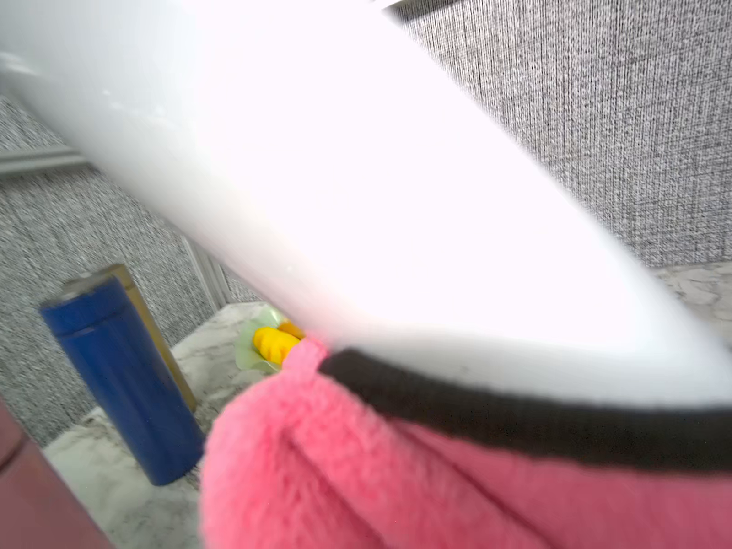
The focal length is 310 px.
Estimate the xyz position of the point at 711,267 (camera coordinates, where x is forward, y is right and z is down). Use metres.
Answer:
(0.430, 0.503, -0.009)

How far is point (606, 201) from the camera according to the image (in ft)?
1.553

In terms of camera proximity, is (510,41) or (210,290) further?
(210,290)

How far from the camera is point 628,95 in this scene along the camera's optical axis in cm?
41.8

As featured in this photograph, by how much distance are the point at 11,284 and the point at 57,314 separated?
36.3 centimetres

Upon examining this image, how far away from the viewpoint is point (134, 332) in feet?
1.042

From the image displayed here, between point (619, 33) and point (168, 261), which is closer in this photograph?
point (619, 33)

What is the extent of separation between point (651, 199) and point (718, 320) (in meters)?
0.186

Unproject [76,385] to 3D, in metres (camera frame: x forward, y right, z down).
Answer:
(0.559, -0.507, 0.182)

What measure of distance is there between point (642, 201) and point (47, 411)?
1.000 meters

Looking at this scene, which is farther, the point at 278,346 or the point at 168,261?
the point at 168,261

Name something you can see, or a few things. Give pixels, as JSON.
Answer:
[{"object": "thermos", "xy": [375, 213]}, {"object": "cloth", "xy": [422, 475]}]

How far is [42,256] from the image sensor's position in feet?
1.740

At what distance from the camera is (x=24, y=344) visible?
1.659ft

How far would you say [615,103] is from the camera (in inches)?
16.80

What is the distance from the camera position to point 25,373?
505 millimetres

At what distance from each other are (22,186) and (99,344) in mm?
430

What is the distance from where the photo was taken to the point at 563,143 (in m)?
0.468
